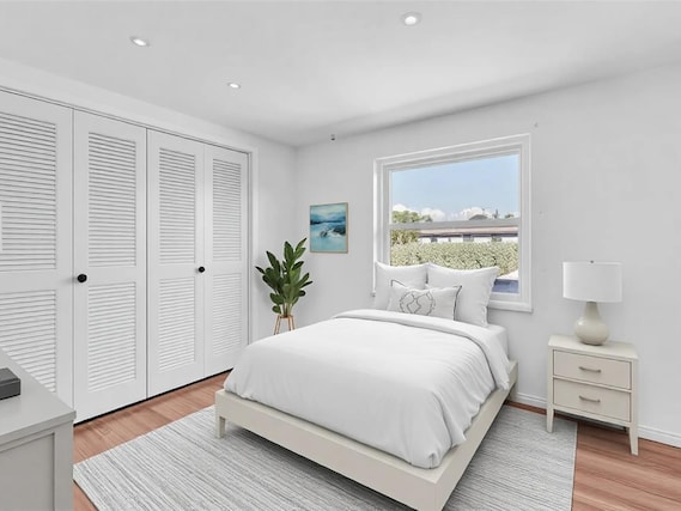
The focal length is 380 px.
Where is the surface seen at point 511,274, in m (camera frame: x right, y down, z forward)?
(1.42, 0.16, 3.11)

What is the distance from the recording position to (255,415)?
2276 mm

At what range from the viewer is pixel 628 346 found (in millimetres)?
2418

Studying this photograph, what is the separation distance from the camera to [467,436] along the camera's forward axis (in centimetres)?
192

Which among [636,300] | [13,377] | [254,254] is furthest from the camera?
[254,254]

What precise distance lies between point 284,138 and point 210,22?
2014 millimetres

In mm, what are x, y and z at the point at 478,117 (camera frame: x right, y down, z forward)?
(1153, -1151, 3144)

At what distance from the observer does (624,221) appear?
2.50 metres

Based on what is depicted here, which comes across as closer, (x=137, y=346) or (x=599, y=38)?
(x=599, y=38)

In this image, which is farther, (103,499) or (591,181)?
(591,181)

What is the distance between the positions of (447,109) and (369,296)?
1877 mm

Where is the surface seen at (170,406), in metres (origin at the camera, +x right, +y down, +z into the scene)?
(-1.34, 1.19, 3.08)

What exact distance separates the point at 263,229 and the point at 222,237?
507 millimetres

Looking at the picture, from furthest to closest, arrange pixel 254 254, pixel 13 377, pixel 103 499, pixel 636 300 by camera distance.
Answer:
1. pixel 254 254
2. pixel 636 300
3. pixel 103 499
4. pixel 13 377

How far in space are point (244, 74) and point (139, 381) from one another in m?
2.49

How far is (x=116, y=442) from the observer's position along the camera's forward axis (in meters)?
2.54

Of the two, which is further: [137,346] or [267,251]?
[267,251]

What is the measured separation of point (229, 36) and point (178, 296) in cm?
214

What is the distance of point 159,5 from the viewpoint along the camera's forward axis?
1961 mm

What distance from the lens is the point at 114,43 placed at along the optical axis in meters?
2.30

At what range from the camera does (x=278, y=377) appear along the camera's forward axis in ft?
7.29

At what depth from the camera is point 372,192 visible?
383cm

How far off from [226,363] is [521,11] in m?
3.63
